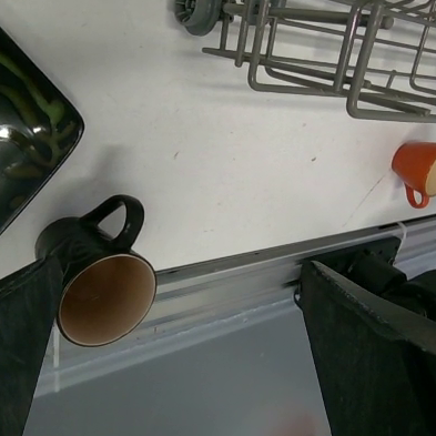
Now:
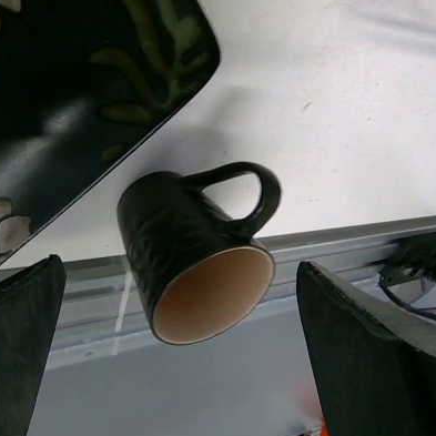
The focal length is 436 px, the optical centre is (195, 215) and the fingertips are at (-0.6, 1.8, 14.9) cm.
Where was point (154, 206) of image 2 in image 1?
[58, 239]
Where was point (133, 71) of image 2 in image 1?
[23, 141]
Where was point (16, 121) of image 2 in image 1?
out of view
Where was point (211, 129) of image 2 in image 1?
[100, 179]
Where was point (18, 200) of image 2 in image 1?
out of view
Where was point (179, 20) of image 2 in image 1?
[48, 103]
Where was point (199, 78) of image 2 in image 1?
[71, 140]
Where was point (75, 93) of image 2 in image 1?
out of view
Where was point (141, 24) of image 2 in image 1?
[22, 109]
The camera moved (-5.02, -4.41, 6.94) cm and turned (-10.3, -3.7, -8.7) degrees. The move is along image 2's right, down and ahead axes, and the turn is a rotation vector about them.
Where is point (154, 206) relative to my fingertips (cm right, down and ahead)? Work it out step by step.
In image 1: (58, 239)
Lens distortion: small
Corrected for the turn = (58, 239) rotated by (10.3, 3.7, 8.7) degrees = (91, 142)
Shift in y = 142 - 206 = -64 px
Pixels from centre = 142 - 215 = -73 px
Depth = (focal length · move down - pixels from centre · move ahead) / shift = (436 · (-4.41) - (-73) · 6.94) / (-64) = (-1922.76 - (-506.62)) / (-64) = -1416.14 / (-64) = 22.1 cm
Right of the camera = (x - centre x) · depth / focal length = (154 - 195) · 22.1 / 436 = -2.1 cm
Down from the camera = (y - centre y) · depth / focal length = (206 - 215) · 22.1 / 436 = -0.5 cm
Offset = (right, down, depth) - fingertips = (-2.1, -0.5, 22.1) - (-0.6, 1.8, 14.9) = (-1.5, -2.3, 7.2) cm
If I closed now, would that point be between the fingertips? no
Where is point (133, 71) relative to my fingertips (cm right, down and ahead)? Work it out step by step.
In image 1: (23, 141)
Lens distortion: small
Corrected for the turn = (23, 141) rotated by (10.3, 3.7, 8.7) degrees = (66, 35)
Shift in x = 66 - 133 = -67 px
Pixels from centre = 66 - 195 = -129 px
Depth = (focal length · move right - pixels from centre · move ahead) / shift = (436 · (-5.02) - (-129) · 6.94) / (-67) = (-2188.72 - (-895.26)) / (-67) = -1293.46 / (-67) = 19.3 cm
Right of the camera = (x - centre x) · depth / focal length = (133 - 195) · 19.3 / 436 = -2.7 cm
Down from the camera = (y - centre y) · depth / focal length = (71 - 215) · 19.3 / 436 = -6.4 cm
Offset = (right, down, depth) - fingertips = (-2.7, -6.4, 19.3) - (-0.6, 1.8, 14.9) = (-2.1, -8.2, 4.4) cm
If I closed now, would that point be between the fingertips? no
